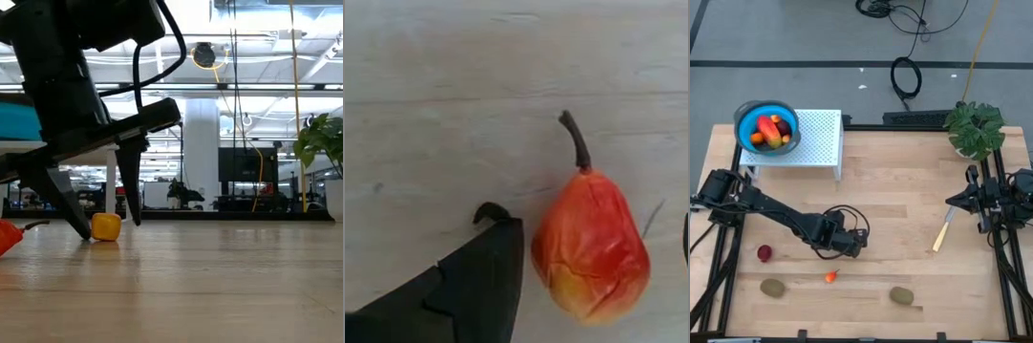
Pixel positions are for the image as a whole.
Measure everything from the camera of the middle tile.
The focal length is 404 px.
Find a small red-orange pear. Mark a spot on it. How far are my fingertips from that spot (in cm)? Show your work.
Where the fingertips would meet: pixel (600, 227), depth ≈ 11.0 cm
Small red-orange pear: pixel (591, 245), depth ≈ 9.3 cm
Ahead = object depth − fingertip depth = 9.3 − 11.0 = -1.7 cm
Right of the fingertips ≈ -0.4 cm
Down from the fingertips ≈ 0.1 cm
Total distance = √(ahead² + right² + down²) = √((-1.7)² + (-0.4)² + 0.1²) = 1.7 cm
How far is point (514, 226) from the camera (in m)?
0.10
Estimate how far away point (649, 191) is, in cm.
11.9
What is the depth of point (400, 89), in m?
0.09
